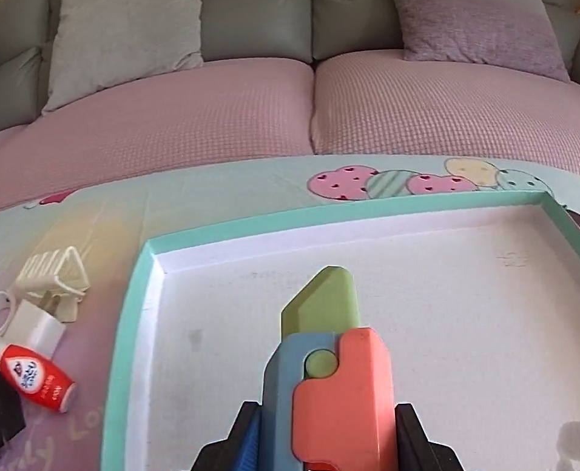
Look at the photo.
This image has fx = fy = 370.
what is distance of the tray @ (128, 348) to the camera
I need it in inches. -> around 7.1 inches
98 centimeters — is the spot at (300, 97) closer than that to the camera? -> yes
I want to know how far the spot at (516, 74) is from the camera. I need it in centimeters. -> around 60.9 centimeters
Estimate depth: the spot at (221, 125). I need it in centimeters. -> around 46.3 centimeters
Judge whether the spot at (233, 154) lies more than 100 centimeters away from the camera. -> no
